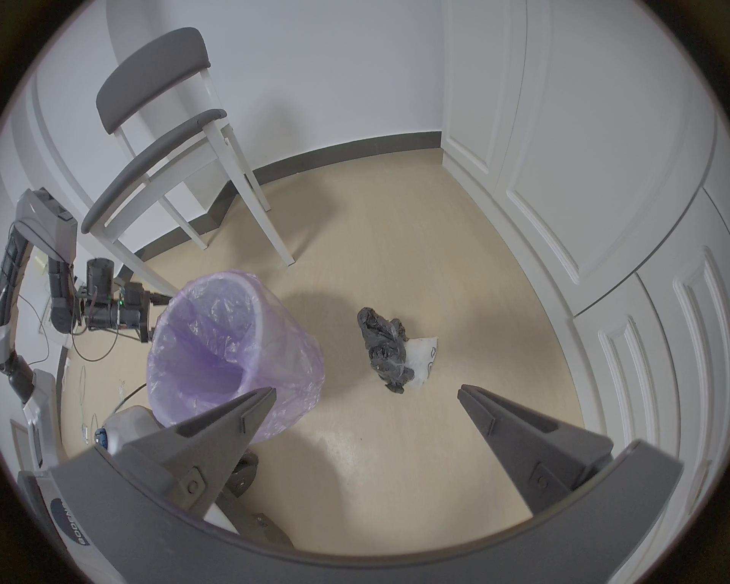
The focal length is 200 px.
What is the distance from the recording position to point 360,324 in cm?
28.0

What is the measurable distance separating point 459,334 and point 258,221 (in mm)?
529

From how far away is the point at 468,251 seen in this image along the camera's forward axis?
50.6cm

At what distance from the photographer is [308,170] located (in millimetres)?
884

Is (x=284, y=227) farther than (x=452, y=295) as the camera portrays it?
Yes

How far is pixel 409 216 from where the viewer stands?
0.606 m

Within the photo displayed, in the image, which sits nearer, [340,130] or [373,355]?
[373,355]

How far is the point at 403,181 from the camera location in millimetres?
719

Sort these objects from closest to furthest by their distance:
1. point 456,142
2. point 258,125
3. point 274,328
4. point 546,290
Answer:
point 274,328
point 546,290
point 456,142
point 258,125

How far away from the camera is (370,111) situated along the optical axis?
0.684 m

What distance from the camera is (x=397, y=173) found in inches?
29.79

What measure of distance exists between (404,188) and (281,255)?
514 millimetres

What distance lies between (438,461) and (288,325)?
0.362 metres

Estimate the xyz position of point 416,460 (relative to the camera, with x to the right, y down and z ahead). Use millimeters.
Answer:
(96, 311, 290)

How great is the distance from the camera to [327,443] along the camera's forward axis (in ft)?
1.065

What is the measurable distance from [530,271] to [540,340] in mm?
180

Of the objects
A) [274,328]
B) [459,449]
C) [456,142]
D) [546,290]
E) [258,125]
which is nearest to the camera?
[274,328]

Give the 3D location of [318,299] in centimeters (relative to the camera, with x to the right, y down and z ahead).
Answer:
(-11.9, 1.8, 49.4)

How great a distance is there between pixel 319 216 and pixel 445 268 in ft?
1.506

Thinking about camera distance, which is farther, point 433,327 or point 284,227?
point 284,227

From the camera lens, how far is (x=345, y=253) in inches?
22.06

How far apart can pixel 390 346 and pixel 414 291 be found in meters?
0.217

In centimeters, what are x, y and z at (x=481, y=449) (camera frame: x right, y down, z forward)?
(22.3, 30.0, 27.7)
